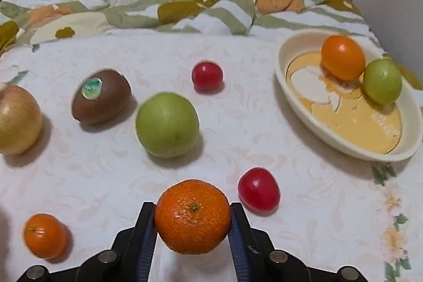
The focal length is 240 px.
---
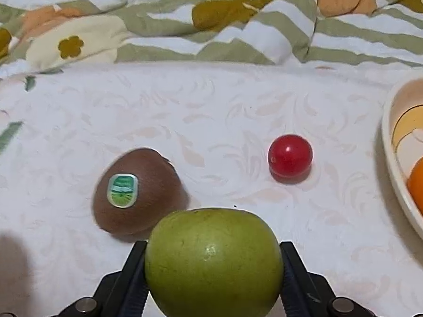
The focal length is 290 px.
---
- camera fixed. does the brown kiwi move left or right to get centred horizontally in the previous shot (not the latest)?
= right
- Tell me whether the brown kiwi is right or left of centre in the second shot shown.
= left
